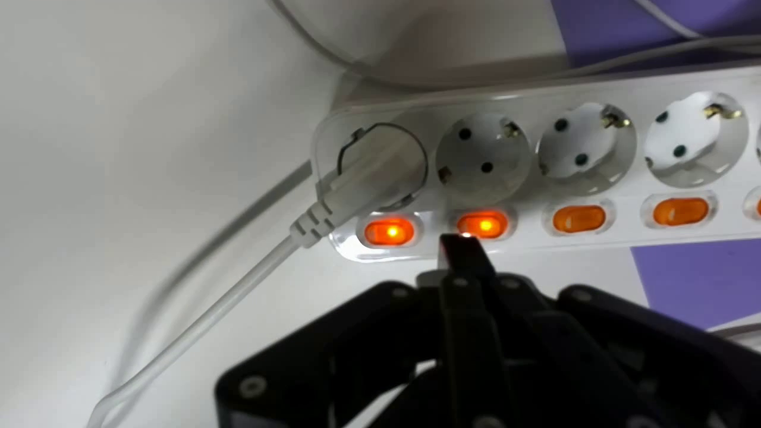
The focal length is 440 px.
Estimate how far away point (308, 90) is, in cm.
21.8
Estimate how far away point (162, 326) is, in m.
0.27
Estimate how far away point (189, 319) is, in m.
0.27
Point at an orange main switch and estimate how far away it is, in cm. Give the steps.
Location: (678, 211)
Opposite edges: (652, 213), (708, 210)
Span in the image = sqrt((708 - 652)**2 + (213 - 210)**2) = 56 px
Actual span ~ 2.3 cm
Depth = focal length * actual span / span in the image = 440 * 2.3 / 56 = 18.1 cm
